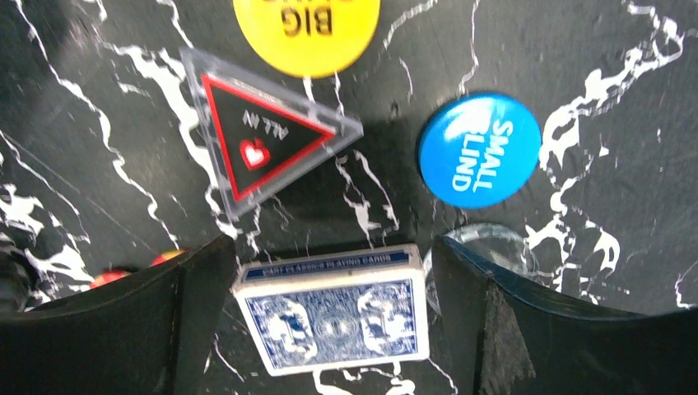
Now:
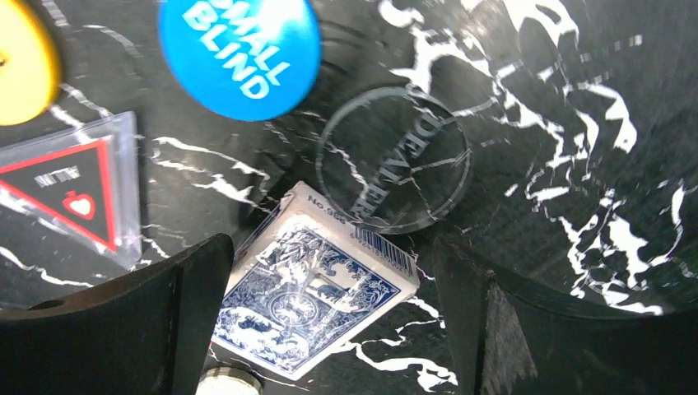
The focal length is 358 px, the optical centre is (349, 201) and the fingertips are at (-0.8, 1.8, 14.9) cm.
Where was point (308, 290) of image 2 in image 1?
[362, 321]
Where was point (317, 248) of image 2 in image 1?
[401, 301]
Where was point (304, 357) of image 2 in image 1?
[300, 362]
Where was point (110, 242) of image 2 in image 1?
[242, 193]
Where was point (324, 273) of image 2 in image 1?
[386, 317]
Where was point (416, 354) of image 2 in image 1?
[355, 391]
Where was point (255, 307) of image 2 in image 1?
[311, 311]
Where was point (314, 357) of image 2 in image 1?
[306, 365]
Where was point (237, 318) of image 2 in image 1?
[286, 310]
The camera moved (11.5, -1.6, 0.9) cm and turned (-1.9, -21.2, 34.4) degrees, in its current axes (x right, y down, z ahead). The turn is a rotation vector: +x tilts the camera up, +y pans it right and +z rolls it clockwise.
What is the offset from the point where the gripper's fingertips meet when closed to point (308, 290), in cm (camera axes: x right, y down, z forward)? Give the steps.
Same point in image 1: (362, 321)
Lens distortion: small
Corrected for the turn = (362, 321) rotated by (1.9, 21.2, -34.4) degrees = (567, 249)
Shift in x = 567 − 308 = 259 px
Pixels from centre = 567 − 349 = 218 px
Depth = (focal length × move right − pixels from centre × move ahead) ÷ shift = (358 × 11.5 − 218 × 0.9) ÷ 259 = (4117 − 196.2) ÷ 259 = 3920.8 ÷ 259 = 15.1 cm
Right of the camera = (x − centre x) × depth ÷ focal length = (308 − 349) × 15.1 ÷ 358 = -1.7 cm
Down from the camera = (y − centre y) × depth ÷ focal length = (290 − 201) × 15.1 ÷ 358 = 3.8 cm
From the fingertips = (right, down, depth) − fingertips = (-1.7, 3.8, 15.1) − (-0.8, 1.8, 14.9) = (-0.9, 2.0, 0.2) cm
Is that point where the fingertips would close? maybe
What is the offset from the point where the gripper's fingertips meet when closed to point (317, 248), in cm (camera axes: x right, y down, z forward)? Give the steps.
Same point in image 1: (401, 301)
Lens distortion: small
Corrected for the turn = (401, 301) rotated by (1.9, 21.2, -34.4) degrees = (597, 207)
Shift in x = 597 − 317 = 280 px
Pixels from centre = 597 − 349 = 248 px
Depth = (focal length × move right − pixels from centre × move ahead) ÷ shift = (358 × 11.5 − 248 × 0.9) ÷ 280 = (4117 − 223.2) ÷ 280 = 3893.8 ÷ 280 = 13.9 cm
Right of the camera = (x − centre x) × depth ÷ focal length = (317 − 349) × 13.9 ÷ 358 = -1.2 cm
Down from the camera = (y − centre y) × depth ÷ focal length = (248 − 201) × 13.9 ÷ 358 = 1.8 cm
From the fingertips = (right, down, depth) − fingertips = (-1.2, 1.8, 13.9) − (-0.8, 1.8, 14.9) = (-0.4, 0.0, -1.0) cm
Is that point where the fingertips would close? yes
